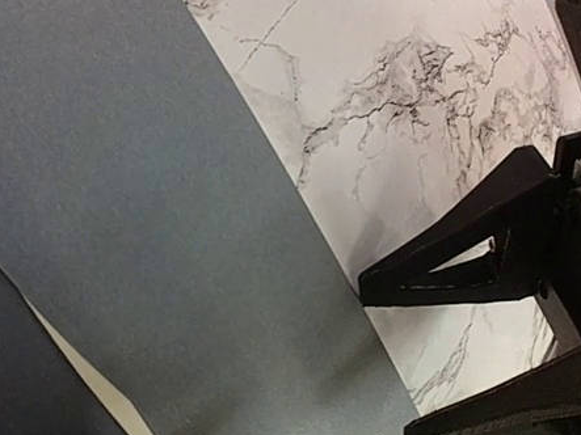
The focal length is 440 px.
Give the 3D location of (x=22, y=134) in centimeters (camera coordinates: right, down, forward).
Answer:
(-6.5, -2.1, 9.3)

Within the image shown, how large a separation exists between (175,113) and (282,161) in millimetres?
40

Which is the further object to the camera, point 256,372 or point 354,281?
point 354,281

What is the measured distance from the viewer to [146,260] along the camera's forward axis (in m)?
0.109

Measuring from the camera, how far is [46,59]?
0.323ft

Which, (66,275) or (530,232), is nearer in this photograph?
(66,275)

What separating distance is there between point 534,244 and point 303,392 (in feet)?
0.325

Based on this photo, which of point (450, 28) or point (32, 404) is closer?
point (32, 404)

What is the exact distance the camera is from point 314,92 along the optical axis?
157 millimetres

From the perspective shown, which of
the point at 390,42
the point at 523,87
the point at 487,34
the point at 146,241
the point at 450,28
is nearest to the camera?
the point at 146,241

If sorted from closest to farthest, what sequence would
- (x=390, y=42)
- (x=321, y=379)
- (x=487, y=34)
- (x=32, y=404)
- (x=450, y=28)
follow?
(x=32, y=404) < (x=321, y=379) < (x=390, y=42) < (x=450, y=28) < (x=487, y=34)

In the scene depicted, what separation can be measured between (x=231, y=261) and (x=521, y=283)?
4.68 inches

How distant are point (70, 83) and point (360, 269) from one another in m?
0.115

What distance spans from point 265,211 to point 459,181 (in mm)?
122

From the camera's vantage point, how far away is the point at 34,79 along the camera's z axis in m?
0.096

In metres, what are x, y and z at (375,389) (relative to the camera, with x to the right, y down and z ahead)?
(0.033, 0.064, 0.156)

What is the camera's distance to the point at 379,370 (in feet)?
0.519

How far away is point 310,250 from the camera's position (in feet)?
0.469

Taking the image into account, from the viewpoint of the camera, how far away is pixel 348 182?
0.532 feet

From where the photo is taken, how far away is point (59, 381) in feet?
0.301

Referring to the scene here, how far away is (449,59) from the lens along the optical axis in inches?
8.84

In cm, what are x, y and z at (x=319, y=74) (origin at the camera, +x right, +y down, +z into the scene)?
(1.1, -5.4, 16.0)

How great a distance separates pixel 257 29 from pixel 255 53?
0.010m
